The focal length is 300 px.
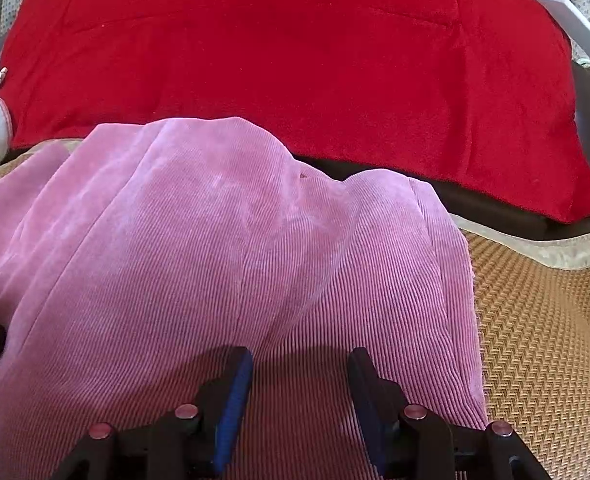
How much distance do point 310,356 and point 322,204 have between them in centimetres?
9.3

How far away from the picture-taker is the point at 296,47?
34.9cm

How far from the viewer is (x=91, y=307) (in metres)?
0.11

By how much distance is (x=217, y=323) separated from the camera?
11.8 centimetres

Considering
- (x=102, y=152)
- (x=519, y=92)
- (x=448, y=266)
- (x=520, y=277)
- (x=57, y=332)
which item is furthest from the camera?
(x=519, y=92)

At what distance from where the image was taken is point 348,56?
346 millimetres

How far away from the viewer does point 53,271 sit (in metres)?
0.11

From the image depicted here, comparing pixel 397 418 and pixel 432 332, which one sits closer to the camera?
pixel 397 418

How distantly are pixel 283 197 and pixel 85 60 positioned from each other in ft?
1.65

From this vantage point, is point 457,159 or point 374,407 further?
point 457,159

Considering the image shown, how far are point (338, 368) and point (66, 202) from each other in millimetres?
181

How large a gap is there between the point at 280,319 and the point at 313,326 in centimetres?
1.5

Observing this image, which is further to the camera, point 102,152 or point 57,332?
point 102,152

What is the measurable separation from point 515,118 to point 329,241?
1.334ft

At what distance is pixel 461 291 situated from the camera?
12.6cm

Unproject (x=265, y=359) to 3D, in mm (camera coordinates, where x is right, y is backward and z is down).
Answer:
(-12, -111, 47)

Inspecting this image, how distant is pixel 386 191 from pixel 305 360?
0.12 meters

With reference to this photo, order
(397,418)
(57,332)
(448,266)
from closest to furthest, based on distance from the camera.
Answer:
(397,418) < (57,332) < (448,266)

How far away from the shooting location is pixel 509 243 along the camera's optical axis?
284mm

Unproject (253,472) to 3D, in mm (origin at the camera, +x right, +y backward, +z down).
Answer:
(-14, -76, 76)

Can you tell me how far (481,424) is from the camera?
0.08m

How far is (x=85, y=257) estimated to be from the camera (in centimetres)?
12.2

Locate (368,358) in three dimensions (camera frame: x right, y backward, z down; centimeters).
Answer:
(2.7, -9.9, 4.2)
